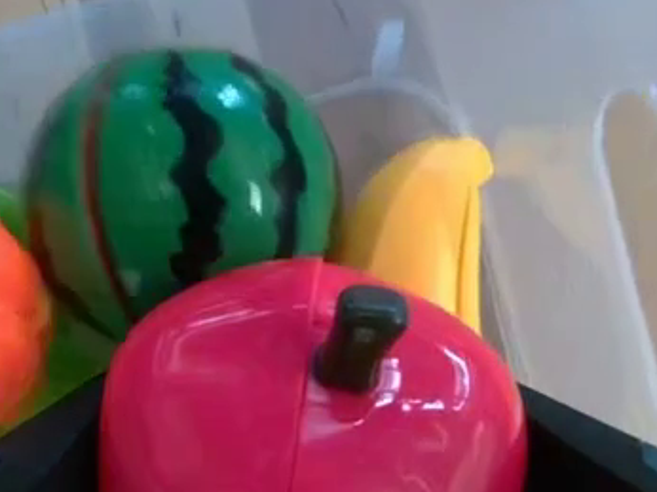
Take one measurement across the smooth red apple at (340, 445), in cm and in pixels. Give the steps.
Physical span: about 5.2 cm
Edges: (101, 445), (525, 445)
Span in the image = 525 - 101 = 424 px
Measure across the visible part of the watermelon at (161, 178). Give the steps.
Physical span: about 5.0 cm
Edges: (30, 232), (317, 116)
Span in the image = sqrt((317 - 30)^2 + (232 - 116)^2) = 310 px
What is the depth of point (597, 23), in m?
0.15
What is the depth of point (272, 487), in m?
0.07
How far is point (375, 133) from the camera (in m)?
0.16
